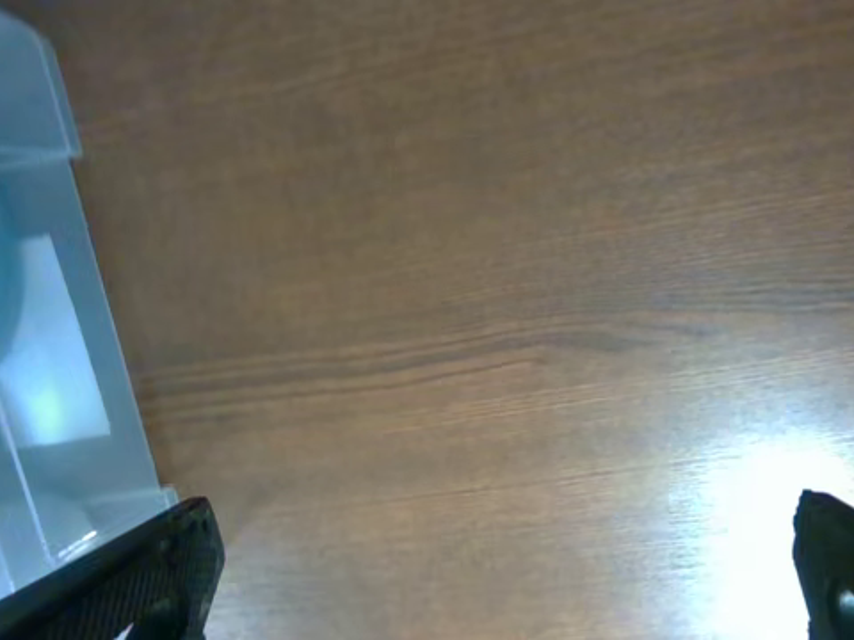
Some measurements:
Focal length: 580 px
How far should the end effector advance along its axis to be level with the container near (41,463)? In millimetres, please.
216mm
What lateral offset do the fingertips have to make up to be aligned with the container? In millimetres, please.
Left by 286mm
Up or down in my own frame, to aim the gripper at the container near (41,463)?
Down
